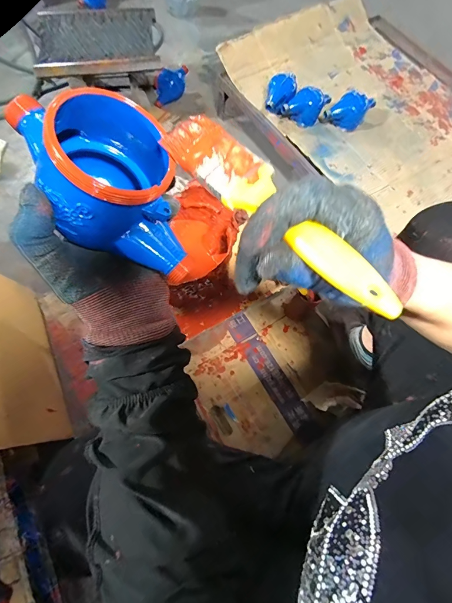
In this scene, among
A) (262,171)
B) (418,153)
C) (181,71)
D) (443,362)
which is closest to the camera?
(262,171)

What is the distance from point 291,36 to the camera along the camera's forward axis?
110.4 centimetres

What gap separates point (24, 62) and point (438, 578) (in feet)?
5.38

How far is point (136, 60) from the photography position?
0.90 metres

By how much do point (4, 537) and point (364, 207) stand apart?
0.66 meters

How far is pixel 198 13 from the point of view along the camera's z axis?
4.427 feet

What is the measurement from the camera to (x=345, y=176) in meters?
0.92

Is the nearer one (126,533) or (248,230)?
(248,230)

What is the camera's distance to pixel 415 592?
15.2 centimetres

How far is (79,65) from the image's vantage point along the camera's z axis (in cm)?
88.9

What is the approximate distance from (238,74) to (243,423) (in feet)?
3.44

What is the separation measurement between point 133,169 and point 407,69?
1.31 m

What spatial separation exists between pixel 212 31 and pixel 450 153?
106.4cm

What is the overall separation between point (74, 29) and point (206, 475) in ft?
4.03

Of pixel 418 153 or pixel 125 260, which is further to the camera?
pixel 418 153

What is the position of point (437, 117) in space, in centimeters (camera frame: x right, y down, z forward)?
(67.1, -58.2, 105.2)

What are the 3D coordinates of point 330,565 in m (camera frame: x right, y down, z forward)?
(0.059, 0.149, 0.186)

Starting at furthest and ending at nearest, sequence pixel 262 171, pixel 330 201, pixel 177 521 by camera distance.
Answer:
pixel 177 521, pixel 262 171, pixel 330 201

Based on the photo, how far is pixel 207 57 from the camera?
4.291 feet

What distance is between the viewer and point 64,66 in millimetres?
883

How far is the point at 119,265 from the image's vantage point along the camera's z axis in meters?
0.24

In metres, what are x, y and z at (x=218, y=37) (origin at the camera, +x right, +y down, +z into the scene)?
(-0.033, -1.086, 1.352)

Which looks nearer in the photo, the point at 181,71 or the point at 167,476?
the point at 167,476
